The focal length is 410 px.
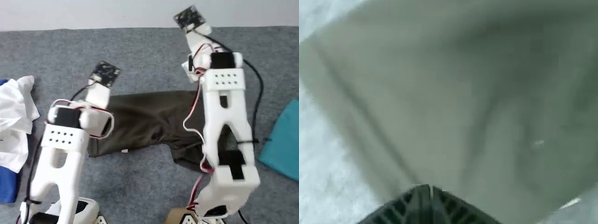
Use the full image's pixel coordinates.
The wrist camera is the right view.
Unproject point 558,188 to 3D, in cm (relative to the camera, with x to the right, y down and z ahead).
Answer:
(5.8, 4.1, 21.6)

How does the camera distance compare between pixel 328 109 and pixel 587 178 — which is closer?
pixel 587 178

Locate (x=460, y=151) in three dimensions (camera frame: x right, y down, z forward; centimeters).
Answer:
(0.7, 2.2, 22.2)

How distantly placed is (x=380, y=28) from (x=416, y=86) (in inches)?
1.54

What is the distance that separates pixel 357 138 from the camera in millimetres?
233

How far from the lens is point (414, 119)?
0.751 feet

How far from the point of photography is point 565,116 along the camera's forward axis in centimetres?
21.4

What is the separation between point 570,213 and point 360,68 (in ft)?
0.460

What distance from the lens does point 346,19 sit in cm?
23.8

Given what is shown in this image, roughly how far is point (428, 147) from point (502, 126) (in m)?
0.042

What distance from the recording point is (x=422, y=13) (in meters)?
0.230

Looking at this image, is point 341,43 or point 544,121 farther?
point 341,43

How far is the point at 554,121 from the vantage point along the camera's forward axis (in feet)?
0.705

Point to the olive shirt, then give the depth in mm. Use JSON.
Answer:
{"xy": [530, 70], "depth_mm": 218}

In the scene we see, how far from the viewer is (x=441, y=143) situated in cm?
22.6

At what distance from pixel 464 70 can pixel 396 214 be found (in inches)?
4.80

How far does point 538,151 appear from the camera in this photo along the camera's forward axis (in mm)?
215
